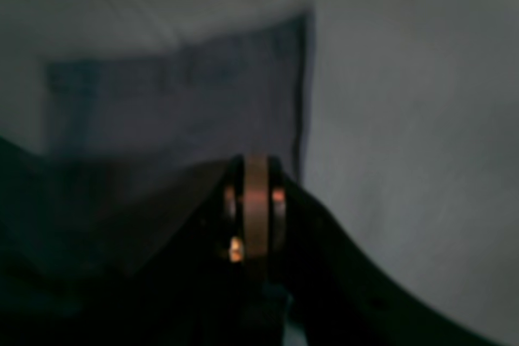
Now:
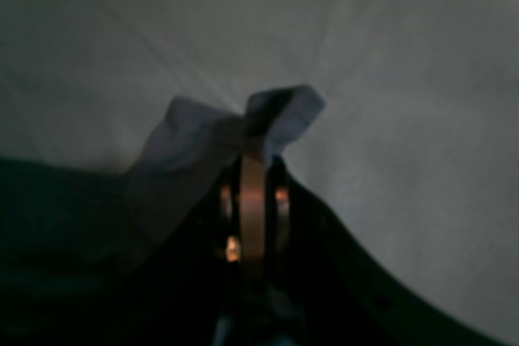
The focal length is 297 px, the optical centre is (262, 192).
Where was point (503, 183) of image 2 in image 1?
[479, 141]
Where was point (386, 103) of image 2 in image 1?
[351, 47]
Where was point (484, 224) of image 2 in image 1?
[455, 188]
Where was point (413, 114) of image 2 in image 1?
[381, 60]
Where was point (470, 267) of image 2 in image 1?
[436, 239]
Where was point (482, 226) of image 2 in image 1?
[452, 191]
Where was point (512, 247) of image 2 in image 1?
[486, 216]
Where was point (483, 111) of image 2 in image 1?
[460, 56]
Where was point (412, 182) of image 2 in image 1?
[376, 140]
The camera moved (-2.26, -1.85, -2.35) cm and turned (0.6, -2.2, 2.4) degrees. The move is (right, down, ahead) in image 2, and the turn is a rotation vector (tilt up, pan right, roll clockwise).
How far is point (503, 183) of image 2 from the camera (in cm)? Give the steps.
Same point in image 1: (479, 141)
Lens distortion: small
Corrected for the turn = (479, 141) rotated by (-0.6, 2.2, -2.4) degrees = (494, 133)
Shift in y = 133 - 183 = -50 px
Pixels from centre = 133 - 192 = -59 px
Depth = (focal length * move down - pixels from centre * move ahead) / shift = (297 * (-1.85) - (-59) * (-2.35)) / (-50) = (-549.45 - 138.65) / (-50) = -688.1 / (-50) = 13.8 cm
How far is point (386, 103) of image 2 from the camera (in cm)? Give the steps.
Same point in image 1: (351, 47)
Lens distortion: small
Corrected for the turn = (351, 47) rotated by (-0.6, 2.2, -2.4) degrees = (357, 45)
Shift in y = 45 - 103 = -58 px
Pixels from centre = 45 - 192 = -147 px
Depth = (focal length * move down - pixels from centre * move ahead) / shift = (297 * (-1.85) - (-147) * (-2.35)) / (-58) = (-549.45 - 345.45) / (-58) = -894.9 / (-58) = 15.4 cm
